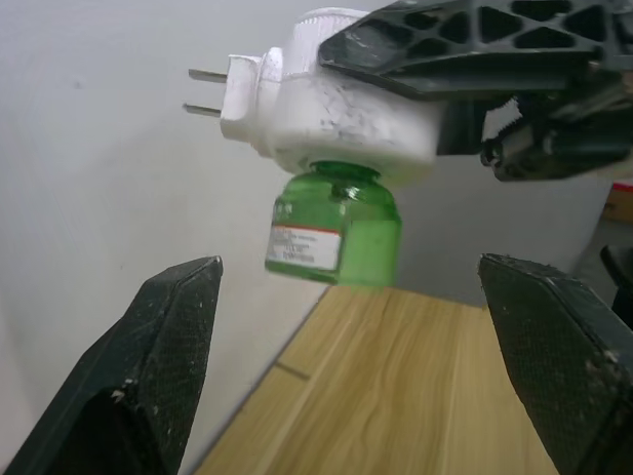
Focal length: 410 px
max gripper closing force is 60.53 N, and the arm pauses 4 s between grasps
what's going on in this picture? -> a black gripper is holding a white plug-in device with a green bottle attached, above a wood-look surface next to a pale wall, with two more black gripper fingers in the foreground.
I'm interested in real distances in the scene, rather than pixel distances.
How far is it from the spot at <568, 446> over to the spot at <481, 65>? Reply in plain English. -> It comes to 8.0 centimeters.
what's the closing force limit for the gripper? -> 60.53 N
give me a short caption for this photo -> plug-in device with green bottle held by a gripper
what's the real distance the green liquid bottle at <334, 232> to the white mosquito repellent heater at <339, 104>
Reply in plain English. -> They're about 3.3 centimeters apart.
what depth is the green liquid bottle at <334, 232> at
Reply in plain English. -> Looks like 10.9 centimeters.
